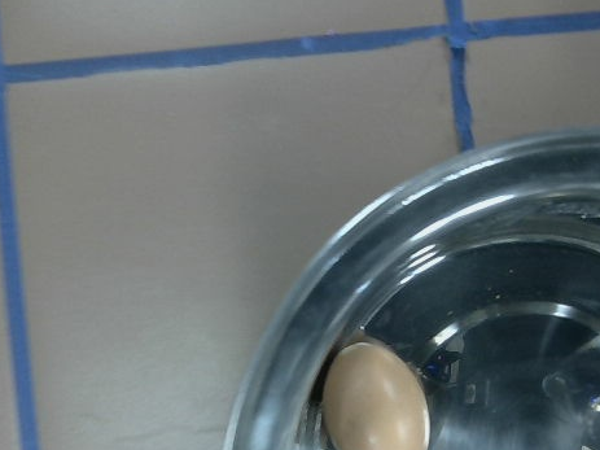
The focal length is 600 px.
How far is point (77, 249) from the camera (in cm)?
35.3
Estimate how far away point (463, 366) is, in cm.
31.1
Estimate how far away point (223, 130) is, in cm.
35.2
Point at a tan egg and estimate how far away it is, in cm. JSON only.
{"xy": [376, 411], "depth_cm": 25.3}
